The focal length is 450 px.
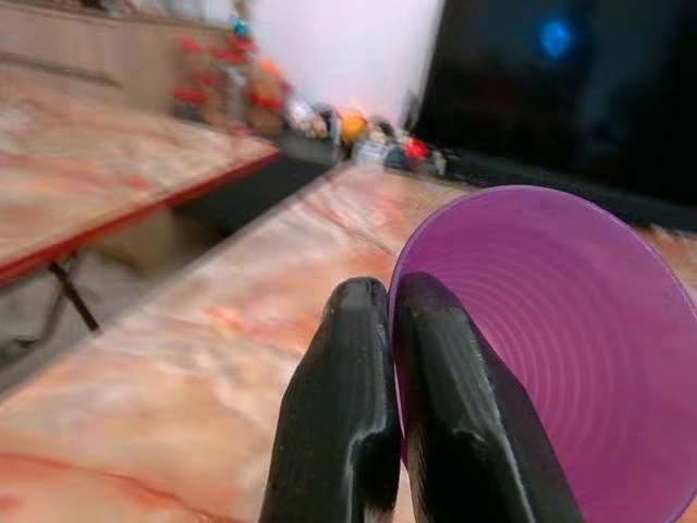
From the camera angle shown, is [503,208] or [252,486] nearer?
[503,208]

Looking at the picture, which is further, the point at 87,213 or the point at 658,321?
the point at 87,213

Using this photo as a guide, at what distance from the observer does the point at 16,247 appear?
1.460 feet

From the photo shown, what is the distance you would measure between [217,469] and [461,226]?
22.4cm

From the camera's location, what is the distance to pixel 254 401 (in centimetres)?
31.0

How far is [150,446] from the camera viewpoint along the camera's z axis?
0.875 ft

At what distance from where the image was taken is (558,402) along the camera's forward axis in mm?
124

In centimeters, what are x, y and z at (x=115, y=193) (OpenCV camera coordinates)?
(-31.6, -8.9, 60.0)

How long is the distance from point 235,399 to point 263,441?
0.041m

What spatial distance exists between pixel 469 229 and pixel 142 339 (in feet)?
1.021

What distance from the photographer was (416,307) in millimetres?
77

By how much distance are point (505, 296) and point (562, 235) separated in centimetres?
2.8

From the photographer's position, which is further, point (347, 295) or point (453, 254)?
point (453, 254)

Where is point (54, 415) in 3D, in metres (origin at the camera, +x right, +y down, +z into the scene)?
(-0.183, 0.098, 0.275)

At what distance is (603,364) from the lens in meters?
0.112

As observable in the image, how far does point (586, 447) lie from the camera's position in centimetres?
11.1

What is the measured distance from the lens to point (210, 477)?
0.255 m
